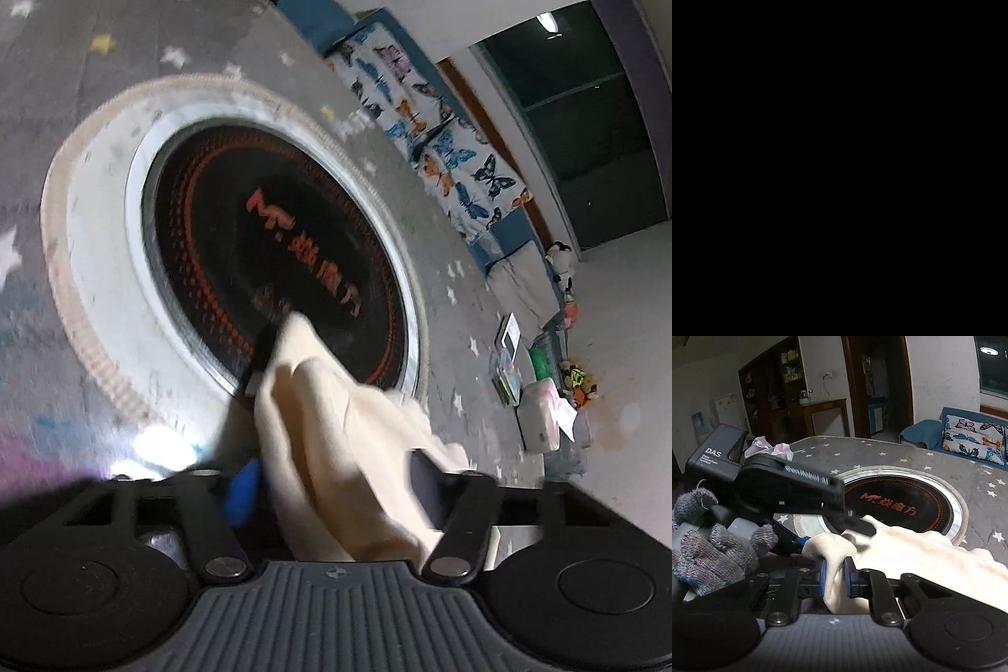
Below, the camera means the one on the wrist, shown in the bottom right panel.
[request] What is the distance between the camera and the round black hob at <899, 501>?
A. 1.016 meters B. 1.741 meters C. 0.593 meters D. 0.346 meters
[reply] D
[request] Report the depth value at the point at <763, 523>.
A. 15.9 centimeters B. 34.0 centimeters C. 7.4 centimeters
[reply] A
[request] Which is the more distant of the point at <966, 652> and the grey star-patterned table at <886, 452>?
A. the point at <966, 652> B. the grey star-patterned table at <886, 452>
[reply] B
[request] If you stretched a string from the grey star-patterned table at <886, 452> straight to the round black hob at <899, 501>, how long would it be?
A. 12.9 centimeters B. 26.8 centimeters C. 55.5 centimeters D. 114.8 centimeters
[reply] B
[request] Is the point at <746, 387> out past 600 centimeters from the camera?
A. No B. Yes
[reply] A
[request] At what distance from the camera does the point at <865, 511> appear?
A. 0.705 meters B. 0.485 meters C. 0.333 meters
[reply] C
